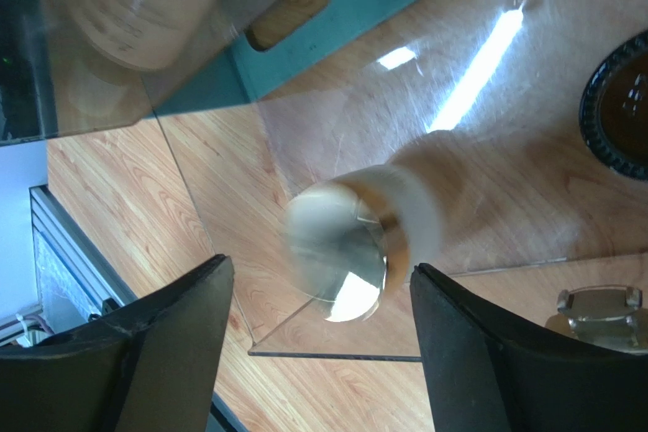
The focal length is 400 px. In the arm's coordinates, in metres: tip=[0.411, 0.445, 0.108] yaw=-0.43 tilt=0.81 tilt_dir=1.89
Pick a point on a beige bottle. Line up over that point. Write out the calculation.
Beige bottle: pixel (140, 30)
Going straight down, the gripper lands at: (367, 240)
Gap right in the picture ≈ -0.042 m
Gap up in the picture ≈ 0.082 m
Picture right, in the arm's axes = (cos(yaw), sin(yaw)) = (cos(-0.43), sin(-0.43)) = (0.909, -0.417)
Picture up, in the arm's axes = (-sin(yaw), cos(yaw)) = (0.417, 0.909)
Move = gap right · picture right + gap up · picture up = -0.042 · (0.909, -0.417) + 0.082 · (0.417, 0.909) = (-0.004, 0.092) m
New position = tip + move = (0.411, 0.445) + (-0.004, 0.092) = (0.407, 0.537) m
Length of the move = √((-0.004)² + 0.092²) = 0.092 m
Lined up before the move (within 0.02 m)? 0.092 ≥ 0.02, so no
